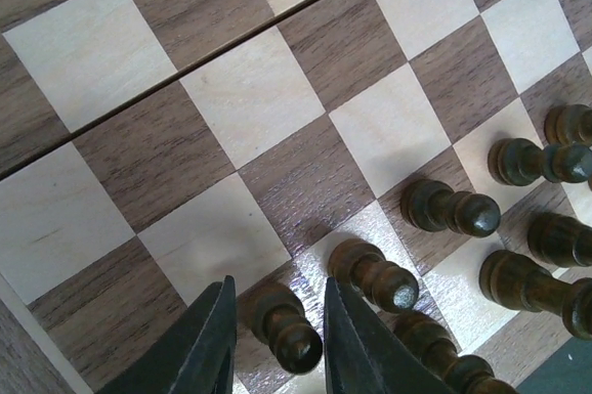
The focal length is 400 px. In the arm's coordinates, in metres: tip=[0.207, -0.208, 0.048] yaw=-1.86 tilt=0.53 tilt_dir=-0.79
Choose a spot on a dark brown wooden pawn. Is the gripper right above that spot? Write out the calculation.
Dark brown wooden pawn: pixel (283, 327)
Where the gripper would land: (272, 292)
Gap right in the image ~ 0.000 m
Gap up in the image ~ -0.006 m
Image right, in the arm's axes = (cos(yaw), sin(yaw)) = (cos(-1.86), sin(-1.86)) = (-0.285, -0.958)
Image up, in the arm's axes = (-sin(yaw), cos(yaw)) = (0.958, -0.285)
Move = gap right * image right + gap up * image up = 0.000 * (-0.285, -0.958) + (-0.006) * (0.958, -0.285) = (-0.006, 0.002) m
Goal = tip + move = (0.207, -0.208) + (-0.006, 0.002) = (0.201, -0.206) m
Distance to move = sqrt((-0.006)**2 + 0.002**2) = 0.006 m
Lined up (within 0.02 m)? 0.006 < 0.02, so yes
